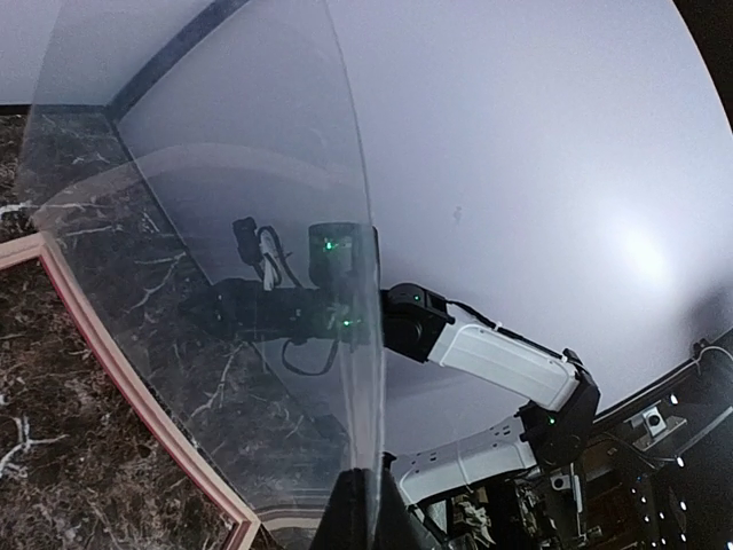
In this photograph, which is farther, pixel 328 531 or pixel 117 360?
pixel 117 360

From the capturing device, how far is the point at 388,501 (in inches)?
2.88

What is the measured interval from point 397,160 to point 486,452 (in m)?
0.434

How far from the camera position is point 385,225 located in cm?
61.9

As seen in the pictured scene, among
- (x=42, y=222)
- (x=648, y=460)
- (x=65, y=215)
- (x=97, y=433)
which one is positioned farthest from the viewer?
(x=648, y=460)

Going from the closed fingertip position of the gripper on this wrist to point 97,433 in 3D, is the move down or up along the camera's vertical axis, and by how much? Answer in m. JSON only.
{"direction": "down", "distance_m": 0.106}

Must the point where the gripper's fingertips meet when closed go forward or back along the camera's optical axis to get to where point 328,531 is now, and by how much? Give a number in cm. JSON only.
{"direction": "back", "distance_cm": 2.8}

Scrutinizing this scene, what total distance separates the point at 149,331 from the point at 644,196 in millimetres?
772

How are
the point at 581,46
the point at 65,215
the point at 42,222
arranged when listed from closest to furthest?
the point at 42,222 < the point at 65,215 < the point at 581,46

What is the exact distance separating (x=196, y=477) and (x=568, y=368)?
0.451 metres

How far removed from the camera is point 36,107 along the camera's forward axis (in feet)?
1.316

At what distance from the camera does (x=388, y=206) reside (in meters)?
0.610

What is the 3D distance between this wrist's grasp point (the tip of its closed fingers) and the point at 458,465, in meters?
0.422

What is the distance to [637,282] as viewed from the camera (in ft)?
1.893

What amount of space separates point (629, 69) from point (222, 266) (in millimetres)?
697

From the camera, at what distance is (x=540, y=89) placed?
51.7cm

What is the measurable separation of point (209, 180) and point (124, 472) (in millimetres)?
374

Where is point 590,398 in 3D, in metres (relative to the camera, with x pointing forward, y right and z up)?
(0.371, 0.261, -0.136)

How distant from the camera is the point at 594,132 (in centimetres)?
52.1

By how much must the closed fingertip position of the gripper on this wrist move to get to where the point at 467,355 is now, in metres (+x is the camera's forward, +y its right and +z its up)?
(0.308, 0.115, -0.030)

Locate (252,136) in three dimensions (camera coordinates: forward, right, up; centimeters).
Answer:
(51.0, -14.5, 19.3)

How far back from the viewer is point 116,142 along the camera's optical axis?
547mm

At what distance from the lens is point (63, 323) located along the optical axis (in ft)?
1.118

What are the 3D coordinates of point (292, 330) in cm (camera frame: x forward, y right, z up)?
(45.9, -7.6, -6.4)

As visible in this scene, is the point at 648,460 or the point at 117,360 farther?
the point at 648,460

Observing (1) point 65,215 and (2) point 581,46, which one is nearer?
(1) point 65,215

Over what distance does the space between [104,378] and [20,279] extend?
144 mm
